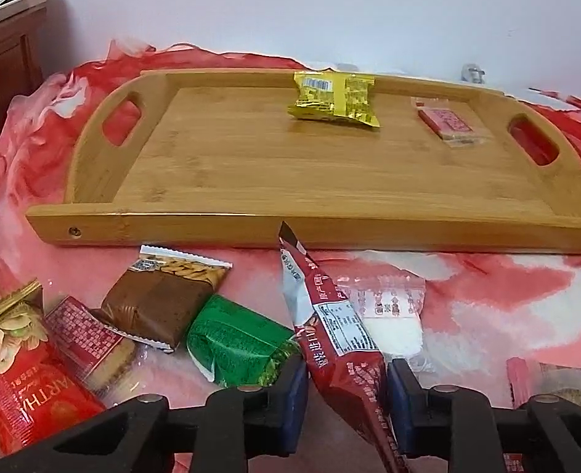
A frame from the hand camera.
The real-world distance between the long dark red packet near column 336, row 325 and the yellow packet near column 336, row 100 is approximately 26.4cm.
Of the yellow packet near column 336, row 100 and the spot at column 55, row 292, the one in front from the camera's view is the spot at column 55, row 292.
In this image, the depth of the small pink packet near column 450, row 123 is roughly 37.9cm.
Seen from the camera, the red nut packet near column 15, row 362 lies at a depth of 15.6cm.
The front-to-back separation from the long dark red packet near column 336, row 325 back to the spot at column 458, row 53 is 47.1cm.
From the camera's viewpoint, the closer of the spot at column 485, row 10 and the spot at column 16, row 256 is the spot at column 16, row 256.
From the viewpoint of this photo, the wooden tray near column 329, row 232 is 24.7cm away.
